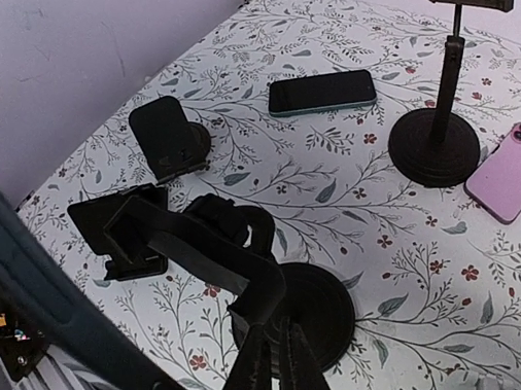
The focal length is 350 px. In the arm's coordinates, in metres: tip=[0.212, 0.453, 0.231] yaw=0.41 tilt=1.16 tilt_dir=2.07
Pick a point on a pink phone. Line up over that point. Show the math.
Pink phone: pixel (507, 180)
Where the gripper would land: (326, 382)
Gap right in the picture ~ 0.224 m
Gap up in the picture ~ 0.170 m
Picture right, in the arm's axes = (cos(yaw), sin(yaw)) = (cos(0.41), sin(0.41)) = (0.917, 0.399)
Picture up, in the arm's axes = (-sin(yaw), cos(yaw)) = (-0.399, 0.917)
Move = gap right * picture right + gap up * picture up = 0.224 * (0.917, 0.399) + 0.170 * (-0.399, 0.917) = (0.138, 0.245) m
Target = tip + move = (0.212, 0.453) + (0.138, 0.245) = (0.350, 0.698) m
Distance to move = sqrt(0.138**2 + 0.245**2) = 0.281 m
Lined up before the move (within 0.02 m)? 0.281 >= 0.02, so no
